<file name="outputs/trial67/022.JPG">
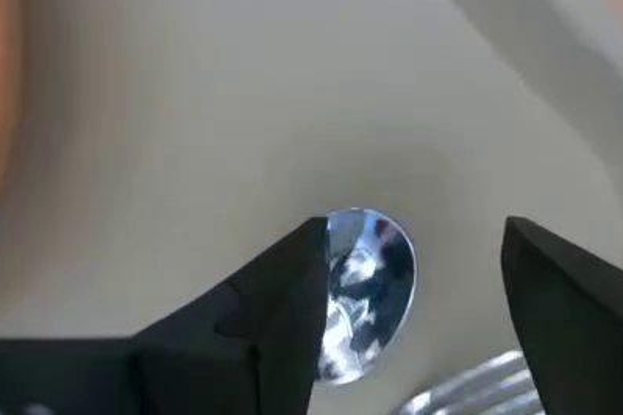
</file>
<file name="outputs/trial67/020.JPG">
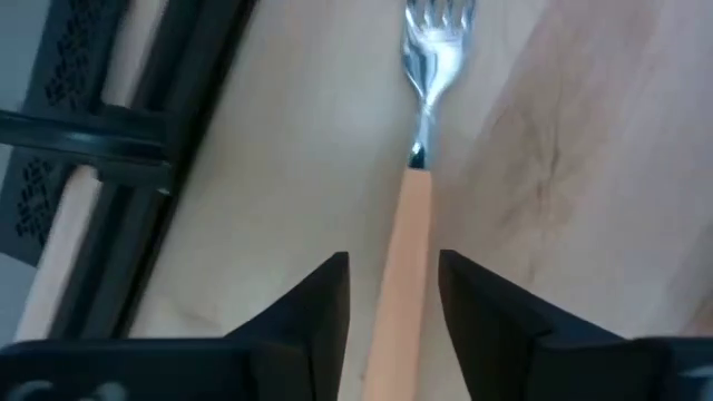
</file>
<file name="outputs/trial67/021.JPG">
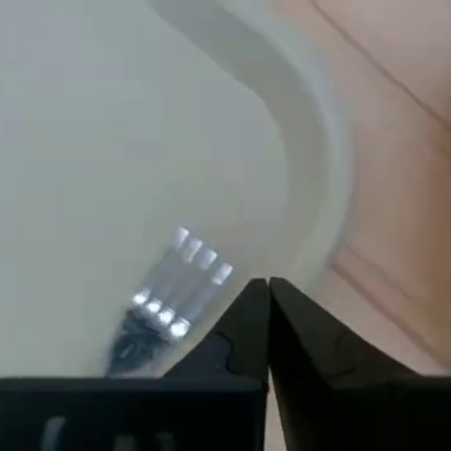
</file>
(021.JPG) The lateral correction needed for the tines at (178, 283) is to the left.
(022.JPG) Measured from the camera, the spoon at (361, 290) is 138 mm away.
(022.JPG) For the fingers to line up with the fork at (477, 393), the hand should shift 21 mm to the right.
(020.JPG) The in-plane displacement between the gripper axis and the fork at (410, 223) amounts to 8 mm to the right and 4 mm up.
